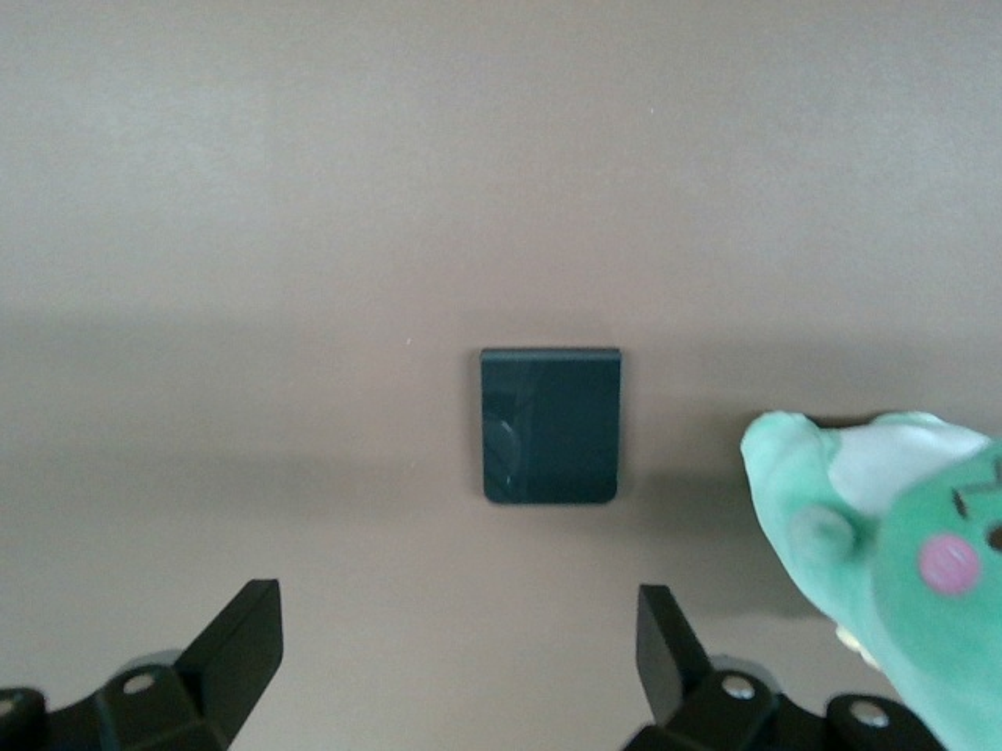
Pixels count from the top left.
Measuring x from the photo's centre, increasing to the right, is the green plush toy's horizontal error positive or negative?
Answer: positive
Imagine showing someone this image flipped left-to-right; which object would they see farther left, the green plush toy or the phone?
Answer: the green plush toy
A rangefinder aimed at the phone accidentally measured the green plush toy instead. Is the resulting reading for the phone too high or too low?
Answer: too low
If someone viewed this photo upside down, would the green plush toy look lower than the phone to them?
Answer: no
